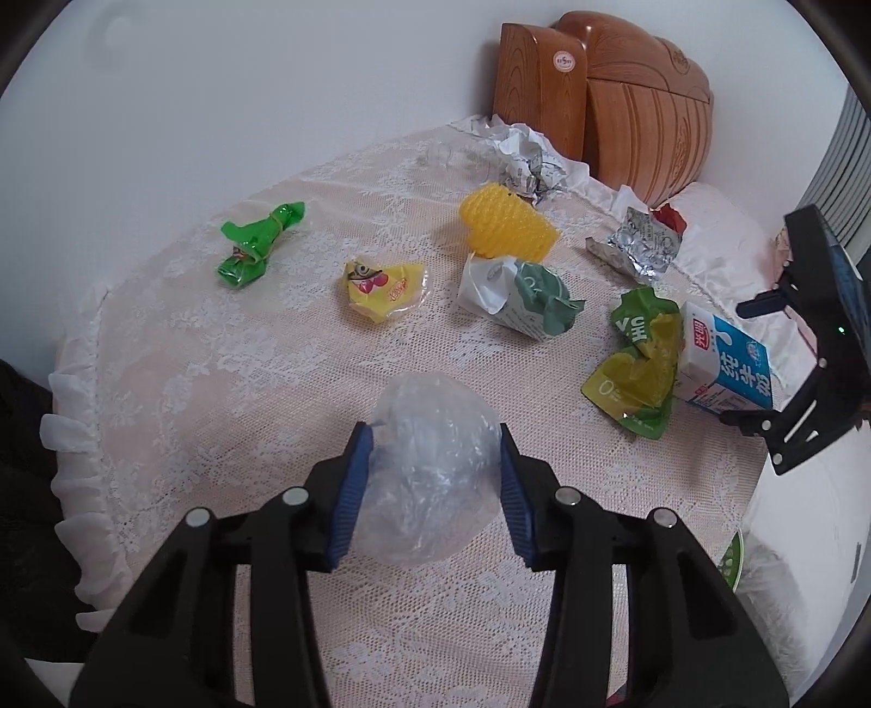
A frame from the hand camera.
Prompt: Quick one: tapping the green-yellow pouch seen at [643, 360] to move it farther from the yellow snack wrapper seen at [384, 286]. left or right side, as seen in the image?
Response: Left

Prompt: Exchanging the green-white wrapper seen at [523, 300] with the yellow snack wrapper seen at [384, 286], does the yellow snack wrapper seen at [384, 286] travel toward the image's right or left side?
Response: Right

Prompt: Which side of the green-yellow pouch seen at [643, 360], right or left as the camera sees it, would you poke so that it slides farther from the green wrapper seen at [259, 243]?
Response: Left

